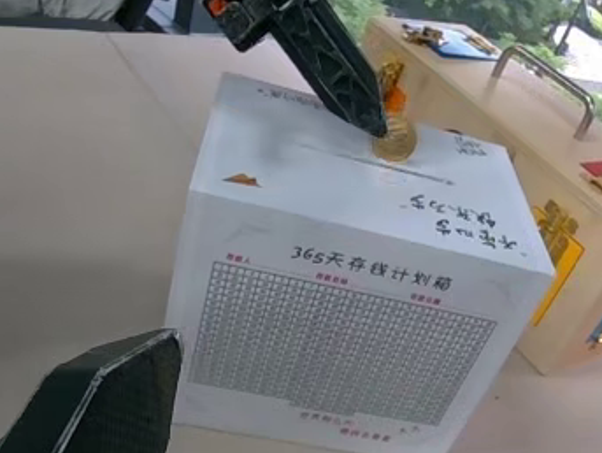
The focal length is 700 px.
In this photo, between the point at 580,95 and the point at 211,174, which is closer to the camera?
the point at 211,174

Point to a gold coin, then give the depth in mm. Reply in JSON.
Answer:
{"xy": [394, 144], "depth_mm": 338}

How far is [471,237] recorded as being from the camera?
0.297 meters

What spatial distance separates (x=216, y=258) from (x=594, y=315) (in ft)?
0.806

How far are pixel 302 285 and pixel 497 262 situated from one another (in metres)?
0.082

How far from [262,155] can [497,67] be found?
27.0 centimetres

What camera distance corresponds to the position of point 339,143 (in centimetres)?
32.9

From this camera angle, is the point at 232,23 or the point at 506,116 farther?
the point at 506,116

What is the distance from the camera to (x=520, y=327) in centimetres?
30.3

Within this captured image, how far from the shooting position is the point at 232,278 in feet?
0.966

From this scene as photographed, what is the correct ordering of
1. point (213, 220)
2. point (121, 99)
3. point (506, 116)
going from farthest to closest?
point (121, 99) → point (506, 116) → point (213, 220)

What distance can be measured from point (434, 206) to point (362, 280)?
0.158 feet

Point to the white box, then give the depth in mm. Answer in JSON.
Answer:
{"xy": [343, 332], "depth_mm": 308}

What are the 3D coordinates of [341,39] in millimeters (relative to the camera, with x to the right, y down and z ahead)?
(18, -83, 320)

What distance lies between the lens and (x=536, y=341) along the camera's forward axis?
440mm

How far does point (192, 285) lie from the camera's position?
0.977ft

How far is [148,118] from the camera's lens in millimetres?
580

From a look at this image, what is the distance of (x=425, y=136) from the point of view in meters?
0.361

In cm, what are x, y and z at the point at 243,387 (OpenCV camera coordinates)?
(-2.8, 7.7, 32.9)
